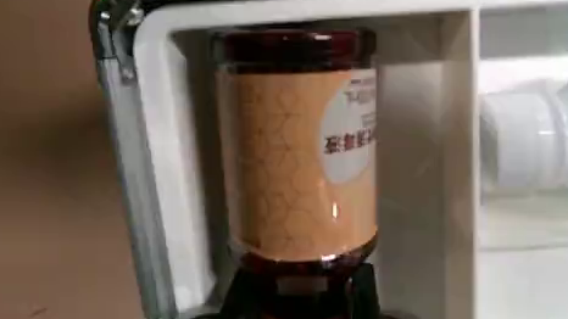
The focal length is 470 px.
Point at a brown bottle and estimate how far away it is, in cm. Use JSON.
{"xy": [298, 88], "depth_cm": 10.5}
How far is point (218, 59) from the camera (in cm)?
11.4
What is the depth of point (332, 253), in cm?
11.7
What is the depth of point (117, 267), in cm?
25.6
